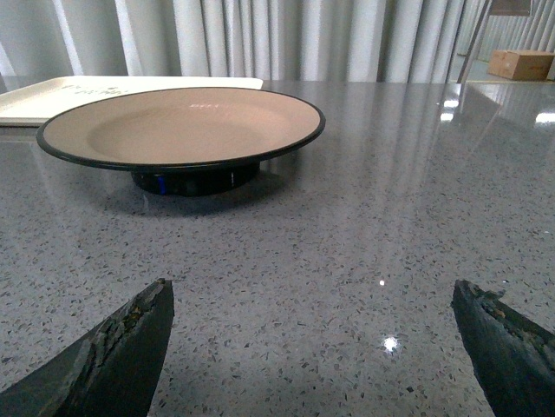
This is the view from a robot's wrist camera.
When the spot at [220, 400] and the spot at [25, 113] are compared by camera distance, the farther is the spot at [25, 113].
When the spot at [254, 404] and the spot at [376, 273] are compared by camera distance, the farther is the spot at [376, 273].
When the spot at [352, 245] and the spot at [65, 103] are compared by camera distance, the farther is the spot at [65, 103].
